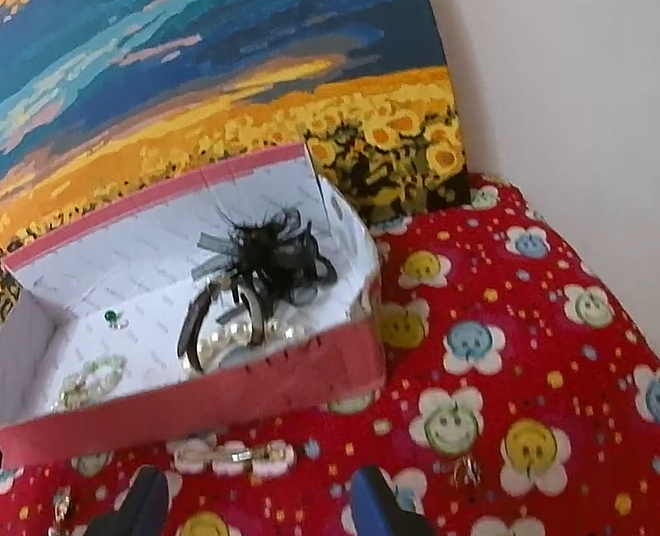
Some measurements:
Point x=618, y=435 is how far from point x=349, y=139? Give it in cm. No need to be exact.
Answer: 26cm.
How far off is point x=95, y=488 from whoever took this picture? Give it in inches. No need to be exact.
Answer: 8in.
